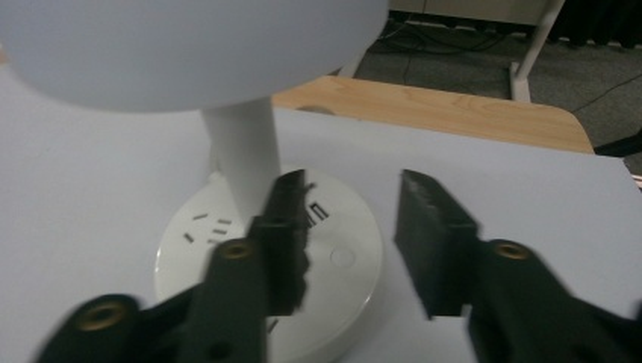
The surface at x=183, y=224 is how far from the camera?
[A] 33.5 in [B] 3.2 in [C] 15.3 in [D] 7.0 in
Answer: [D] 7.0 in
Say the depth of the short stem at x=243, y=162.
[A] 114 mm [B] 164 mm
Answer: [A] 114 mm
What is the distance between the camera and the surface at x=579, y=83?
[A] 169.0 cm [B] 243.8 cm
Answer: [A] 169.0 cm
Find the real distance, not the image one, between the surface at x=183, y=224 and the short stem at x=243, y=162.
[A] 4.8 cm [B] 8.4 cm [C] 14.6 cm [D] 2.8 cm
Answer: [B] 8.4 cm
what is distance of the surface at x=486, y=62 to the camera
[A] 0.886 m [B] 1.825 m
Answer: [B] 1.825 m
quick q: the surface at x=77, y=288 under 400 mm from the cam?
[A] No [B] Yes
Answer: [B] Yes
